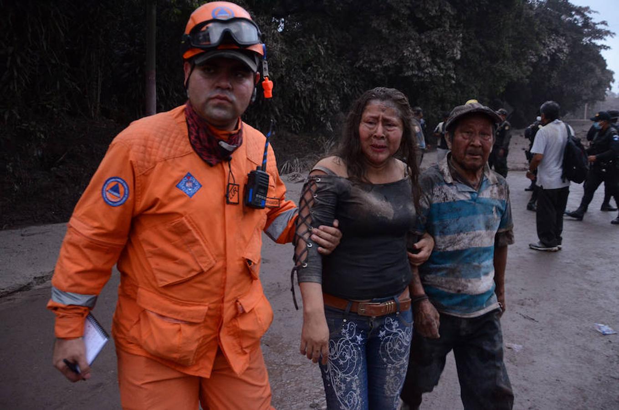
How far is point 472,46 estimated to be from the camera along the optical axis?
17.1 meters

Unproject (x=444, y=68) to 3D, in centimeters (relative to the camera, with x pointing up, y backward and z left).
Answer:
(438, -1533, -434)

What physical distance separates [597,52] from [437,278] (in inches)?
1081

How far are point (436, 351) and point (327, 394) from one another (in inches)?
26.7

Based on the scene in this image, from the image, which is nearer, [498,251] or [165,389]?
[165,389]

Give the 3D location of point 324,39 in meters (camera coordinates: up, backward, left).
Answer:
(5.12, -14.78, -0.45)

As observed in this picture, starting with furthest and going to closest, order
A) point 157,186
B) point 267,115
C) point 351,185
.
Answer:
point 267,115, point 351,185, point 157,186

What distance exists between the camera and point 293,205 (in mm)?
2383

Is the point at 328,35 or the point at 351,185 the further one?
the point at 328,35

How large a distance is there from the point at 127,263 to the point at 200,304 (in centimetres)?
34

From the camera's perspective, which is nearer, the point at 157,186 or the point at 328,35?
the point at 157,186

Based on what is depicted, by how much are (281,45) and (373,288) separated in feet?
35.7

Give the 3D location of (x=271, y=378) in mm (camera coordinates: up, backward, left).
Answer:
(-1211, -3330, 267)

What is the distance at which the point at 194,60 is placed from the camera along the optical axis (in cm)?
186

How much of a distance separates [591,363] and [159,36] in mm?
10157

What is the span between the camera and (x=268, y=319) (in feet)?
6.72

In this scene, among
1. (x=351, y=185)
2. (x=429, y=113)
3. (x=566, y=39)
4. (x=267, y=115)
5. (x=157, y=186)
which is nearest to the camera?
(x=157, y=186)

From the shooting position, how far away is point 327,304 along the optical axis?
2.17 m

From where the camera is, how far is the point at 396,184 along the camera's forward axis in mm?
2232

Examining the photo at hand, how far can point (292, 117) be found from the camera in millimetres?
14484

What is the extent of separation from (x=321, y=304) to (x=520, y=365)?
2.42 metres

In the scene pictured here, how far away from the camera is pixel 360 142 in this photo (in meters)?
2.19

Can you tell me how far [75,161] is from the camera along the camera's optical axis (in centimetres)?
891
